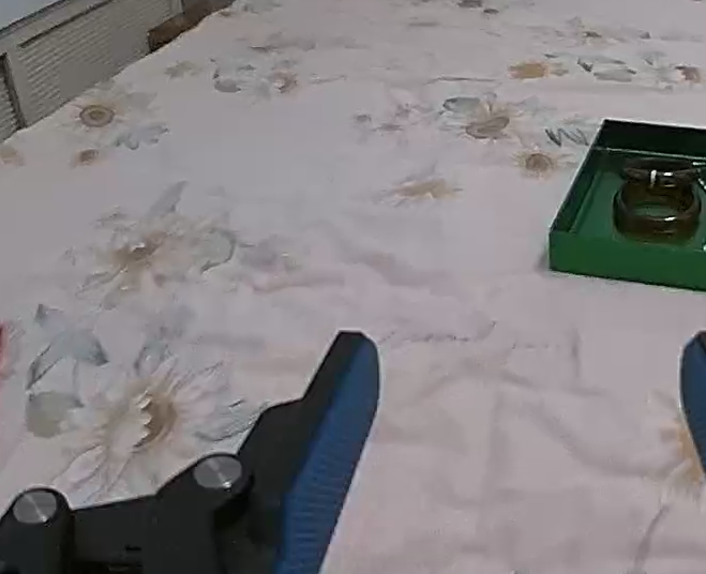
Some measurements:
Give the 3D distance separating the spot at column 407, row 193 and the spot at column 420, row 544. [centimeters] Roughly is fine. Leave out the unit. 36
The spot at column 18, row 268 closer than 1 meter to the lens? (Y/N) Y
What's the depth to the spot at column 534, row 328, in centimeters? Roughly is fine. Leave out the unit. 43
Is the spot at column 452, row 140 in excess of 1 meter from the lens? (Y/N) N
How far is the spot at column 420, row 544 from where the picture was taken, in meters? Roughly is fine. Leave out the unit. 0.33
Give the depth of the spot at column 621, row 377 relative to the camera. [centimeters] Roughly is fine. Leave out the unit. 38
